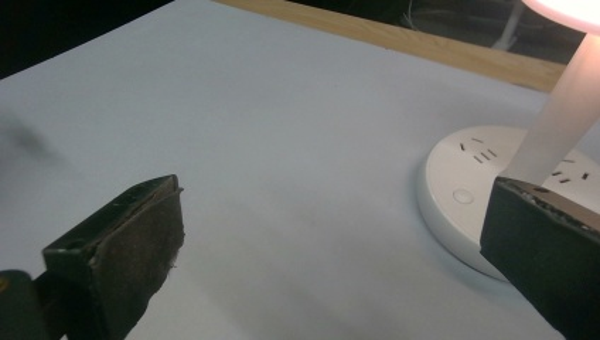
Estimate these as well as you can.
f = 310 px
Between the surface at (511, 278) and the surface at (283, 291), the one that lies farther from the camera is the surface at (283, 291).
A string stretched from the surface at (60, 184) to the surface at (309, 53) would measure 30 centimeters.
The surface at (309, 53) lies at roughly 39 centimeters from the camera.
The distance separating the surface at (23, 225) and the surface at (524, 254) is roughly 33 centimeters.
